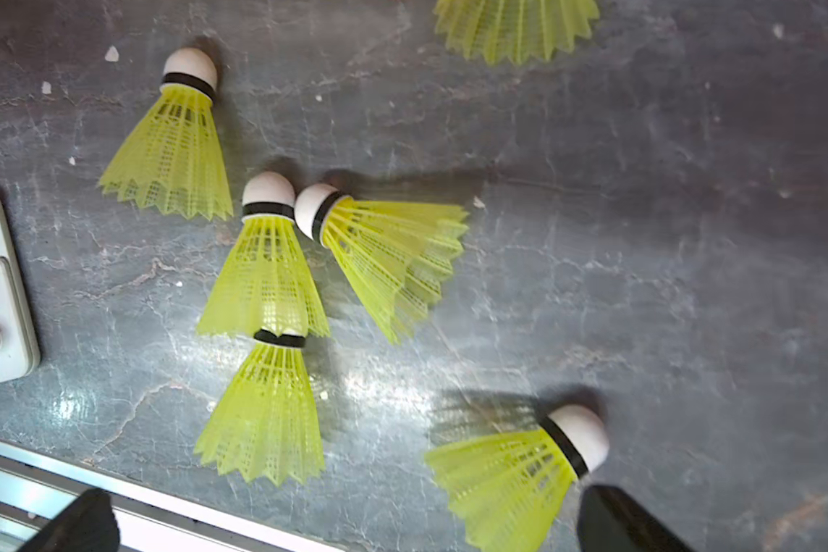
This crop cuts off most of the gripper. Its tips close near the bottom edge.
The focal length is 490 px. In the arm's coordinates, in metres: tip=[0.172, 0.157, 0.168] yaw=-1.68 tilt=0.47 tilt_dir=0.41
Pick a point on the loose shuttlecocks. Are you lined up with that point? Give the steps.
Loose shuttlecocks: pixel (172, 148)
Going straight down, the gripper lands at: (424, 330)
Gap right in the image ≈ -0.115 m
Gap up in the image ≈ 0.084 m
Image right, in the arm's axes = (cos(yaw), sin(yaw)) = (cos(-1.68), sin(-1.68)) = (-0.109, -0.994)
Image up, in the arm's axes = (-sin(yaw), cos(yaw)) = (0.994, -0.109)
Move = gap right · image right + gap up · image up = -0.115 · (-0.109, -0.994) + 0.084 · (0.994, -0.109) = (0.096, 0.105) m
Target = tip + move = (0.172, 0.157) + (0.096, 0.105) = (0.268, 0.262) m
Distance to move = √(0.096² + 0.105²) = 0.142 m
Lined up (within 0.02 m)? 0.142 ≥ 0.02, so no
